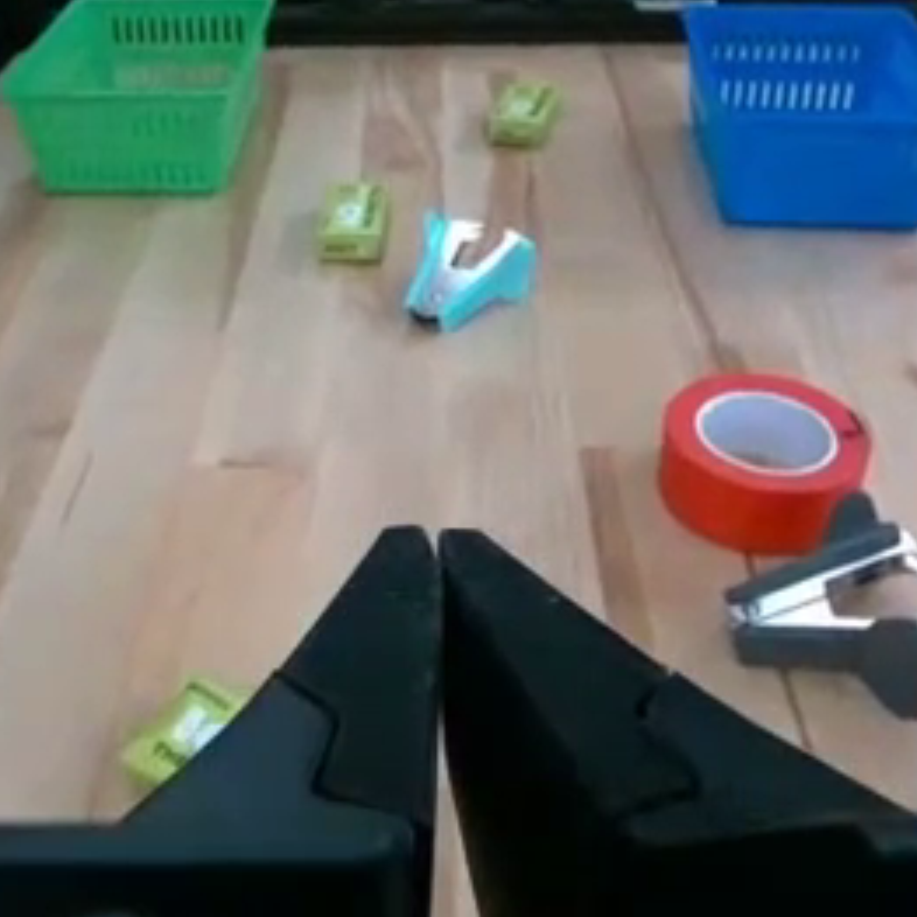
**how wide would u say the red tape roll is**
5.7 cm

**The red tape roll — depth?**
35.5 cm

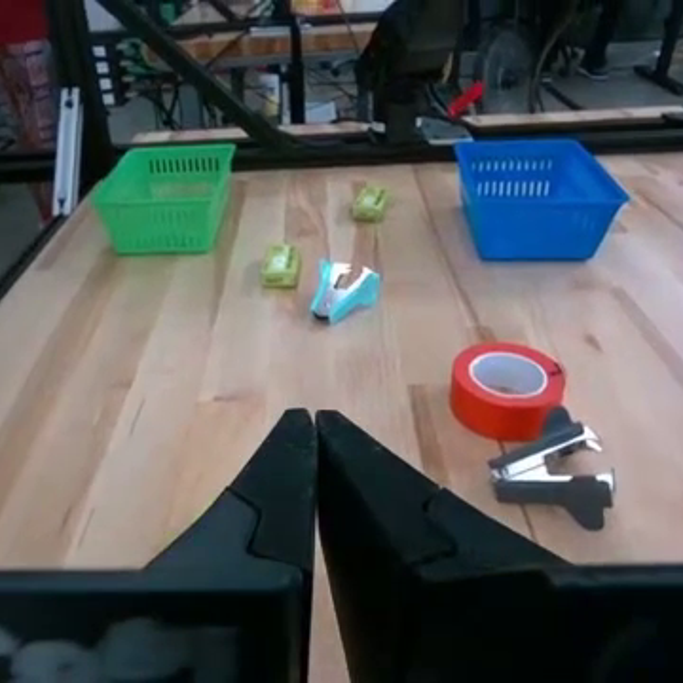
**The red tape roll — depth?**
35.4 cm

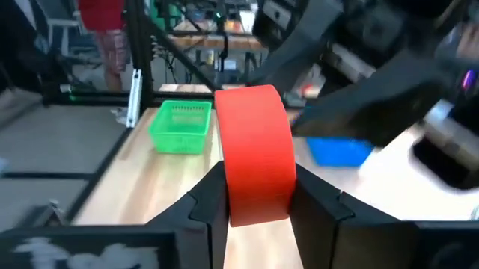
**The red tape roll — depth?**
8.7 cm

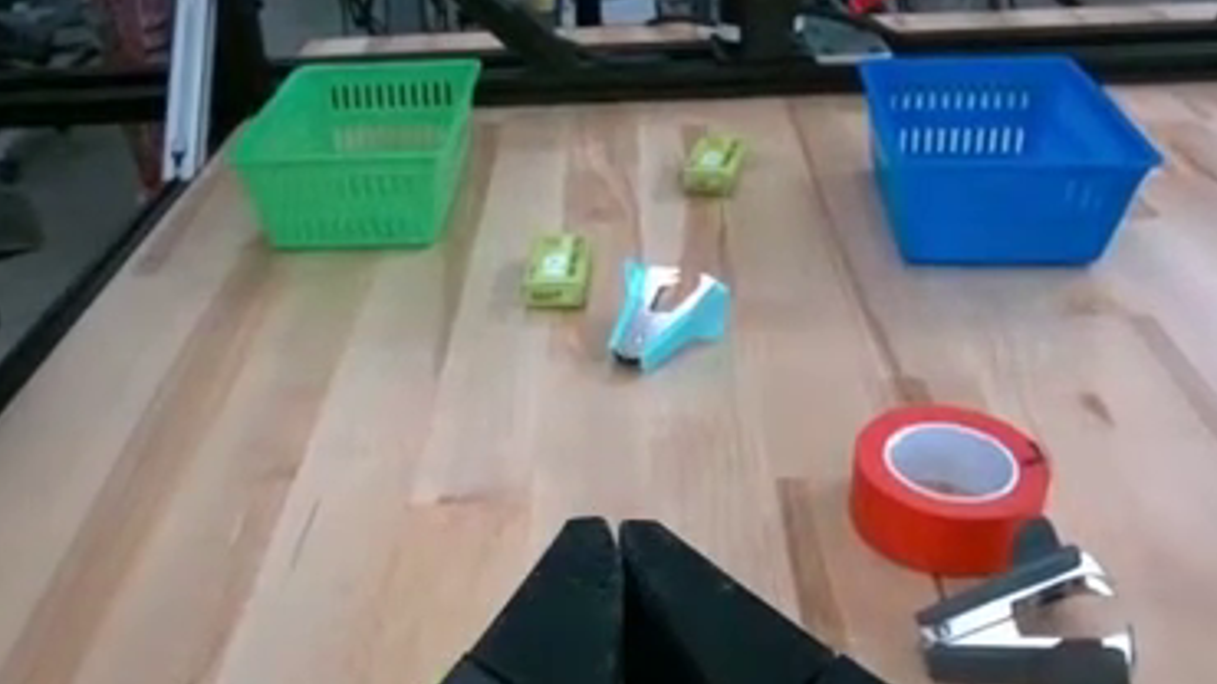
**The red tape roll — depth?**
35.6 cm

